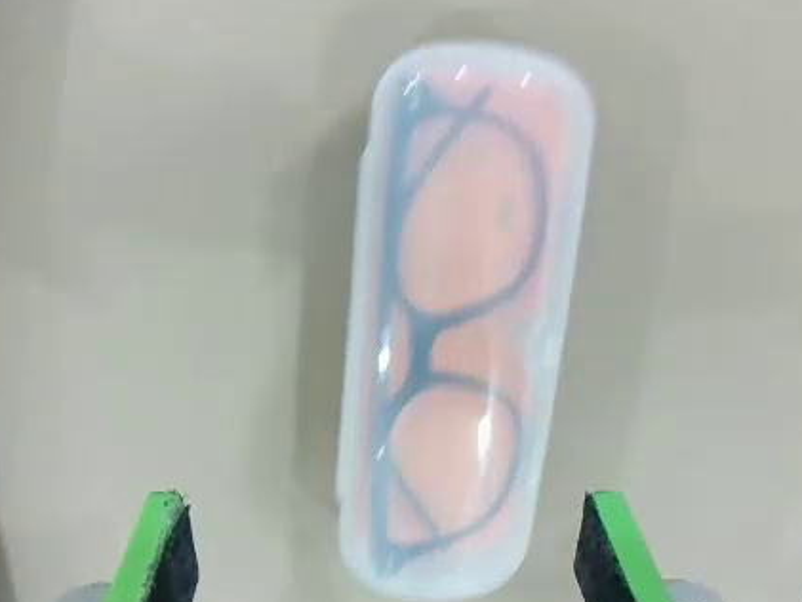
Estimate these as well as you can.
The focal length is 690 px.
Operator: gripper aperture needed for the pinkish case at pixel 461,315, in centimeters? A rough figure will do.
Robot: 6 centimeters
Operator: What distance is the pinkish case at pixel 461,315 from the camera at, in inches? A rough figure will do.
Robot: 8 inches
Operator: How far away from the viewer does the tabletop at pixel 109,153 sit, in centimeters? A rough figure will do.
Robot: 19 centimeters
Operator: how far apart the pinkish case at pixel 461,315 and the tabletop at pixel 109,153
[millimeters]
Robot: 119 millimeters
